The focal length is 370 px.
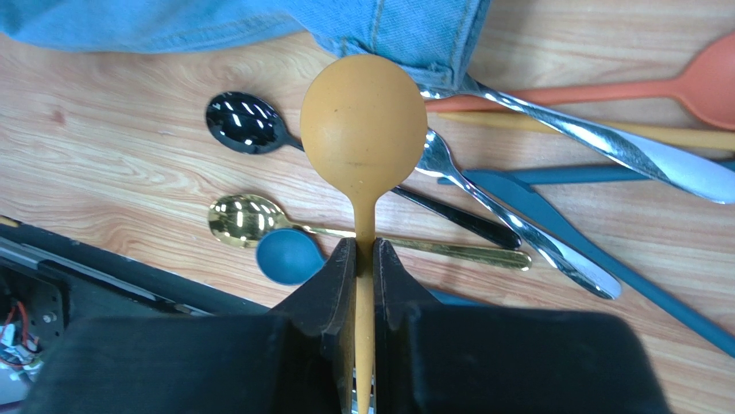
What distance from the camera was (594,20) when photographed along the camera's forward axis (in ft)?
0.569

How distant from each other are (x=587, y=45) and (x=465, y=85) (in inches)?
2.31

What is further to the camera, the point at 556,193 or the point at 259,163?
the point at 259,163

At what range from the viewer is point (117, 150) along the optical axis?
0.312m

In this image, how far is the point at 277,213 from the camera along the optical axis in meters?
0.257

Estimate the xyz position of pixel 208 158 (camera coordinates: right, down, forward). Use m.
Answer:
(-0.116, -0.035, 0.277)

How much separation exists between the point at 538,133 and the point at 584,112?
22 millimetres

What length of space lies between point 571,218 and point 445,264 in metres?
0.073

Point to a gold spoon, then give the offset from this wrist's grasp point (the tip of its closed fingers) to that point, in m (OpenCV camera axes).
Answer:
(242, 218), offset (-0.082, -0.009, 0.105)

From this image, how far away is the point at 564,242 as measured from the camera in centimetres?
19.1

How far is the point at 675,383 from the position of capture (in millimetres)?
188

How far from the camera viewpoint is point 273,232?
249mm

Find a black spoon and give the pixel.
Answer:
[246, 122]

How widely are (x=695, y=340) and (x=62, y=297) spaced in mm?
504

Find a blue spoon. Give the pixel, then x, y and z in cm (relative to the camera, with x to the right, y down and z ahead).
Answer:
[289,256], at (-5.0, 3.5, 25.2)

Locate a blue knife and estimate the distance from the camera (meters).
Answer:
[603, 259], 0.185 meters

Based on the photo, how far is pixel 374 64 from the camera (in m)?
0.116

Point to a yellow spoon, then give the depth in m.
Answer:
[364, 130], 0.115 m

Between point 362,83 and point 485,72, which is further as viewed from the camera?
point 485,72

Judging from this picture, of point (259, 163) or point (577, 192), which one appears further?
point (259, 163)

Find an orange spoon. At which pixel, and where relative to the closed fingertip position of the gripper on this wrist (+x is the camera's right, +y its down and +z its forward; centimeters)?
[603, 90], offset (11.3, -7.1, 2.2)

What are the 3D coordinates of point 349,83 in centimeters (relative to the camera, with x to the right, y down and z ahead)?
(-0.4, -3.8, 11.5)

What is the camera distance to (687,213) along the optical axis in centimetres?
17.4
